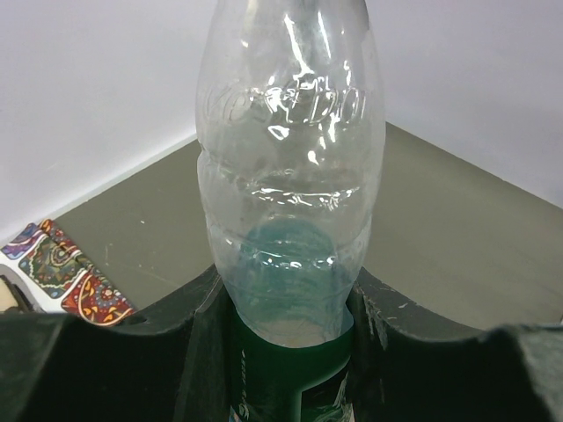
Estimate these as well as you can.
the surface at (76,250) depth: 55.1 centimeters.
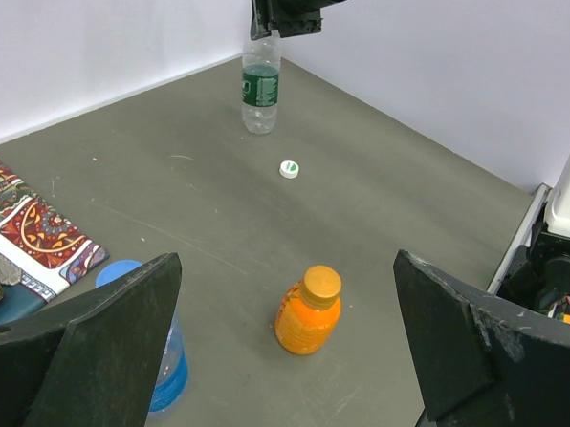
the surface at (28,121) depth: 63.2 centimeters.
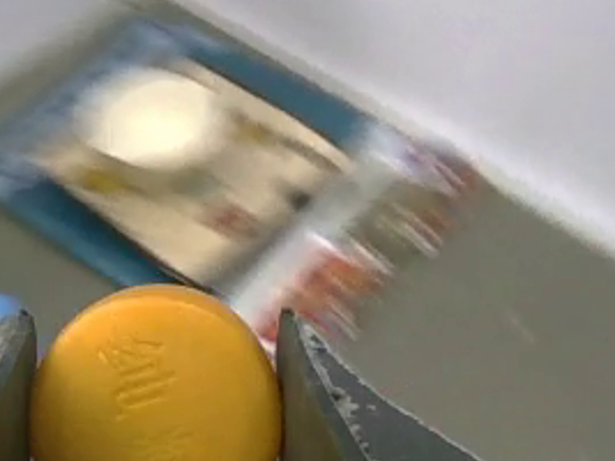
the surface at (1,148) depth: 82.7 centimeters.
